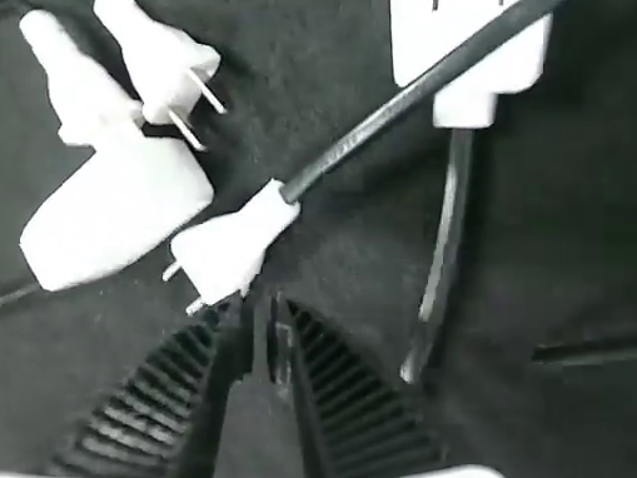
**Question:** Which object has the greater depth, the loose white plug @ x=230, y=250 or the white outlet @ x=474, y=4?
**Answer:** the loose white plug

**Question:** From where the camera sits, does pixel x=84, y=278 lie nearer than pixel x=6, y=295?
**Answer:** yes

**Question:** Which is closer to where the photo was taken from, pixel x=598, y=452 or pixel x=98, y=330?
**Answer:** pixel x=598, y=452

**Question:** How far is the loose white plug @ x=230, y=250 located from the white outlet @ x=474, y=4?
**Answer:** 0.078 m

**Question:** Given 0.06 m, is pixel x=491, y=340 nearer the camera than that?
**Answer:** no

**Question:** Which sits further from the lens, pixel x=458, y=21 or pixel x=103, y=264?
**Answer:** pixel x=103, y=264

